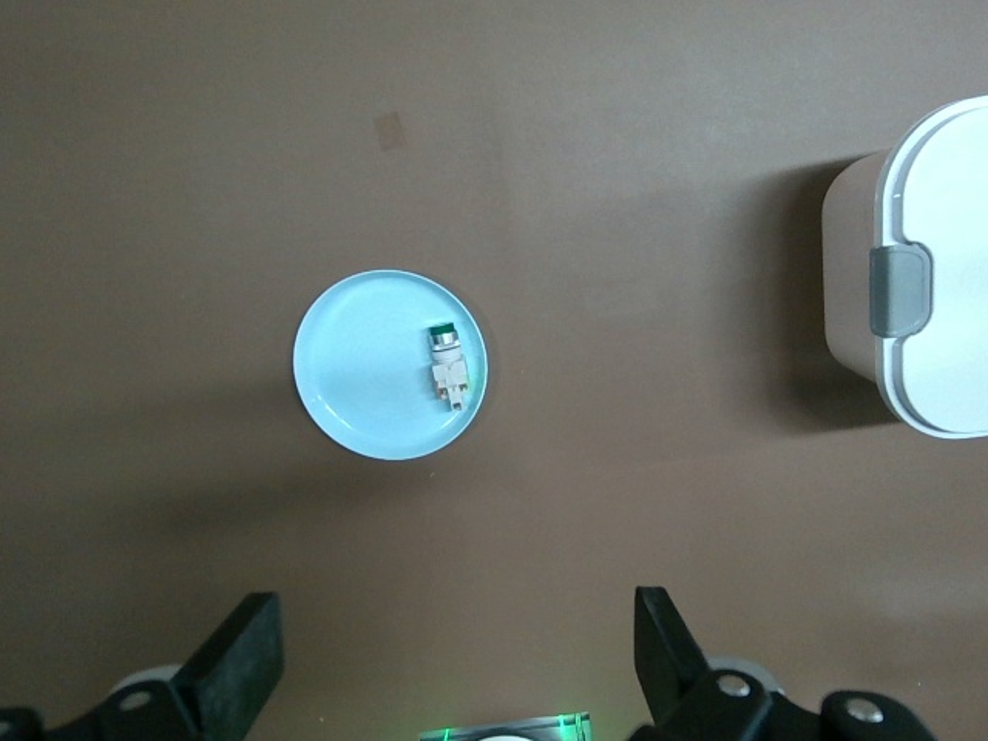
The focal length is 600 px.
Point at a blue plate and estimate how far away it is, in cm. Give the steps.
Location: (348, 388)
Edge pixels: (292, 365), (488, 365)
Size in the image = 488 - 292 = 196 px
Physical size ≈ 18.7 cm
Depth = focal length * physical size / size in the image = 600 * 18.7 / 196 = 57.2 cm
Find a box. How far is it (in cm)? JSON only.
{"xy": [933, 295], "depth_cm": 41.3}
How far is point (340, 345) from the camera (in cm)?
57.6
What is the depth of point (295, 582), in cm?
63.8
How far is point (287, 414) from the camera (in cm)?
59.6
